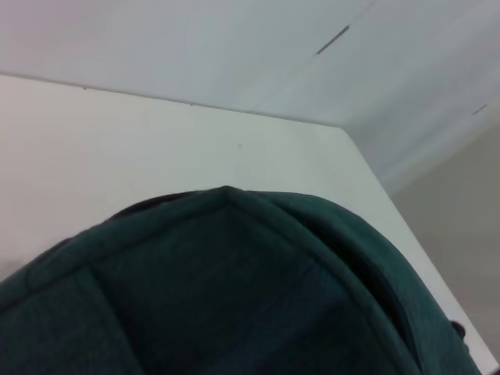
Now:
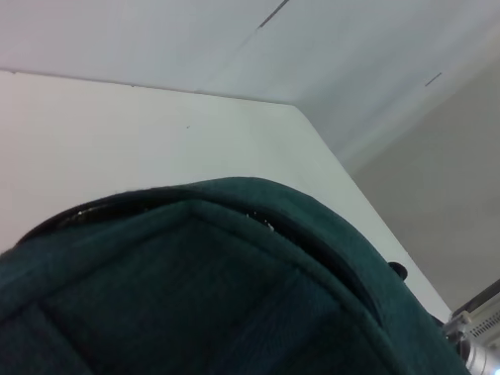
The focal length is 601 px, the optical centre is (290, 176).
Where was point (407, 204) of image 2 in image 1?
[445, 230]
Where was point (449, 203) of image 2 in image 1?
[488, 233]
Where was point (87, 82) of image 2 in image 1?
[151, 99]
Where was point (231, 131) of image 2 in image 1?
[280, 151]
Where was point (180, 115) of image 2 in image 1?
[234, 133]
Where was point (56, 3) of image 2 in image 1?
[133, 26]
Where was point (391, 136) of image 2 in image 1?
[434, 161]
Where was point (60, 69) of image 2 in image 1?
[128, 86]
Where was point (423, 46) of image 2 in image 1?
[474, 76]
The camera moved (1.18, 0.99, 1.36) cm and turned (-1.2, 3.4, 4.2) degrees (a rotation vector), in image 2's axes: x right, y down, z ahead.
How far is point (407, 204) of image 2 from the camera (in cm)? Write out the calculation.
Match in image 1: (445, 230)
Lens distortion: small
Without the rotation = (445, 230) rotated by (1.2, -3.4, -4.2) degrees = (410, 207)
Parallax in x = 410 - 407 = 3 px, too small to triangulate
Depth ≈ 172.5 cm
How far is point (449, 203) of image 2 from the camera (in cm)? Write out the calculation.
Match in image 1: (488, 233)
Lens distortion: small
Without the rotation = (488, 233) rotated by (1.2, -3.4, -4.2) degrees = (452, 206)
Parallax in x = 452 - 449 = 3 px, too small to triangulate
Depth ≈ 168.1 cm
